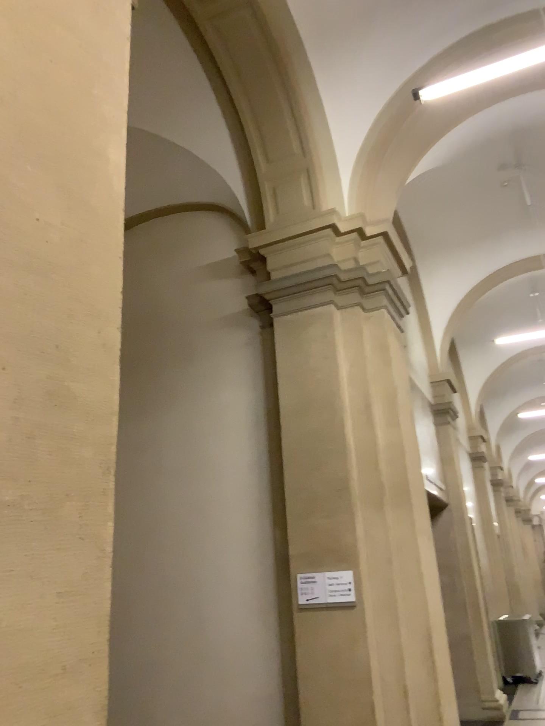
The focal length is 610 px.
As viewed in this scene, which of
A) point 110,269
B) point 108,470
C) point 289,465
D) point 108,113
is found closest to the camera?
point 108,470

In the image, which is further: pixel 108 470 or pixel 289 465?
pixel 289 465

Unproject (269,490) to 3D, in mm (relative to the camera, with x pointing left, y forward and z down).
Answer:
(32, 4949, 1058)

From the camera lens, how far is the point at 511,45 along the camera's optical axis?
3.36m

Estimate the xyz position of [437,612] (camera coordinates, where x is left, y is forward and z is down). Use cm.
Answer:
(-119, 441, 183)

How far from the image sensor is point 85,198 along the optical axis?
1.61 meters

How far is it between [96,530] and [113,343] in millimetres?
477

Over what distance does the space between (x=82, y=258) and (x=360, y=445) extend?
352 centimetres

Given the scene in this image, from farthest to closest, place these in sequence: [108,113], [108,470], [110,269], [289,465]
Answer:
[289,465]
[108,113]
[110,269]
[108,470]

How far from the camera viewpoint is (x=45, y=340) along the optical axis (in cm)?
136

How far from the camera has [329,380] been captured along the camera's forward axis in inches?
193

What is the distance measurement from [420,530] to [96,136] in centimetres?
381

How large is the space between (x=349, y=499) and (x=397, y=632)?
977 millimetres

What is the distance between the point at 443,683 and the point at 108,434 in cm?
380

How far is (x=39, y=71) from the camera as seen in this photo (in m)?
1.54

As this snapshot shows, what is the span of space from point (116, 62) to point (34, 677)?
170 cm

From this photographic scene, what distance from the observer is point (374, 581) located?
14.5 ft

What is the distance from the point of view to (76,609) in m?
1.28

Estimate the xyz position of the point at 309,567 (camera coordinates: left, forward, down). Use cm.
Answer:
(-26, 445, 151)

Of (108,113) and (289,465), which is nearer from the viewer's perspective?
(108,113)

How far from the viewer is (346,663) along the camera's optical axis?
13.7 feet

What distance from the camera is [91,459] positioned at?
55.8 inches

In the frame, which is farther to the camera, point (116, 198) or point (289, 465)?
point (289, 465)
